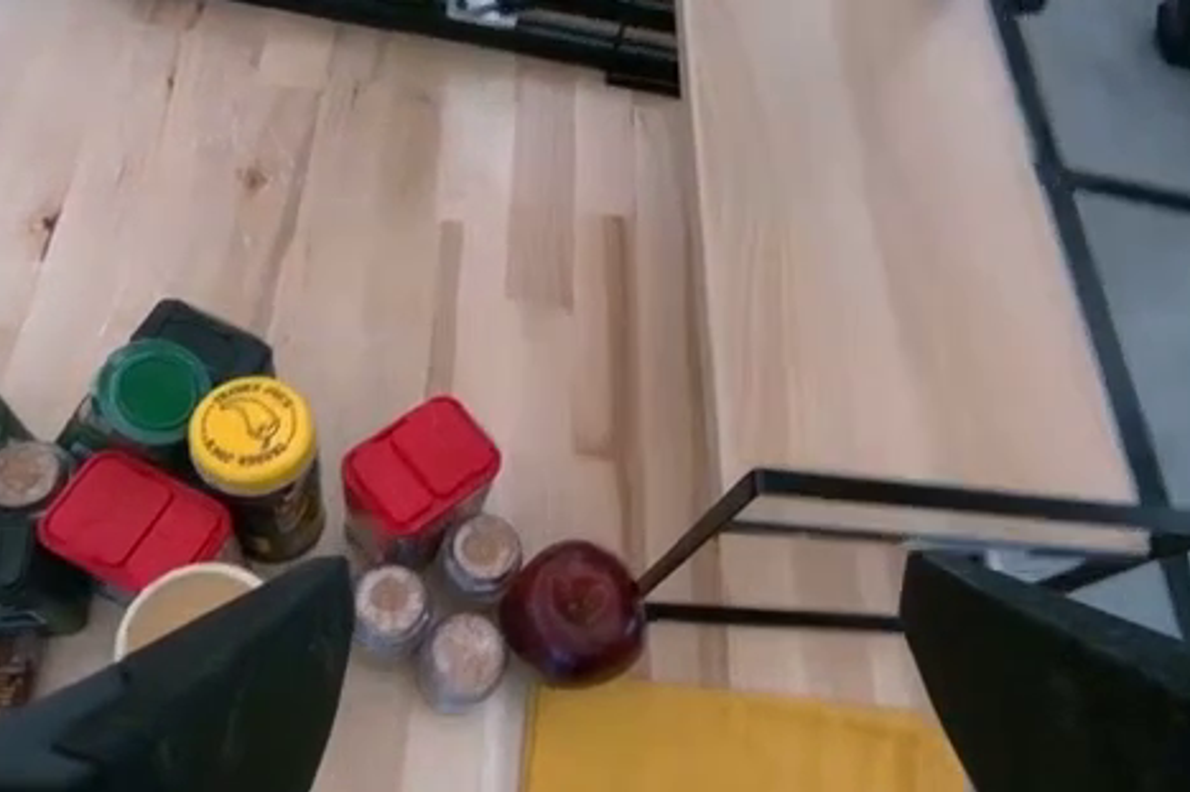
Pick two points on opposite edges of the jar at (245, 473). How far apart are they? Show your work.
Real span ≈ 4.4 cm
Endpoints: (205, 481), (317, 459)
Span in the image = √((317 - 205)² + (481 - 459)²) = 114 px
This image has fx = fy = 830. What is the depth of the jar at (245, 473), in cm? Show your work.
Distance = focal length × real span / span in the image = 830 × 4.4 / 114 = 32.0 cm
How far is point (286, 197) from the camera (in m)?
0.511
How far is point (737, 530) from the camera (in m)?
0.318
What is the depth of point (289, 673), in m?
0.086
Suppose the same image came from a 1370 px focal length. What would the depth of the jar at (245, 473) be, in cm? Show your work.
Distance = focal length × real span / span in the image = 1370 × 4.4 / 114 = 52.9 cm
